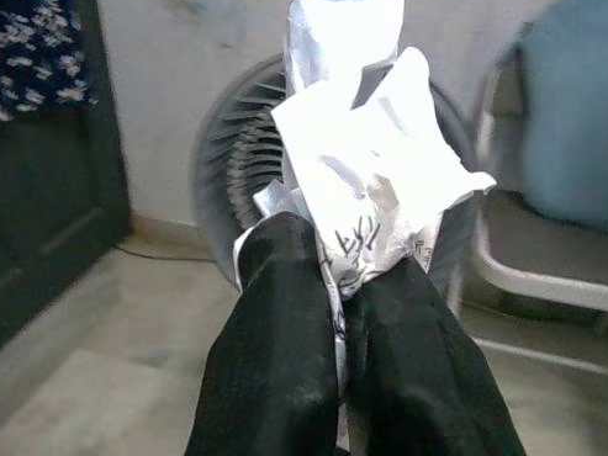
What is the depth value of the spot at pixel <336, 127>, in mm? 89
Can you tell how far the spot at pixel <507, 232> is from the camera, in mm? 937
Looking at this photo, what's the depth of the spot at pixel <599, 147>, in mm? 919
Depth-wise, the spot at pixel <567, 271> or the spot at pixel <42, 396>: which comes first? spot at pixel <567, 271>
Give me the depth of the spot at pixel <381, 31>. Measure in mm. 99
What's the camera's distance to the spot at pixel <410, 240>, in mm? 78
Compute the norm of the vector from the spot at pixel <410, 240> to the spot at pixel <567, 271>. Measure in mm. 870
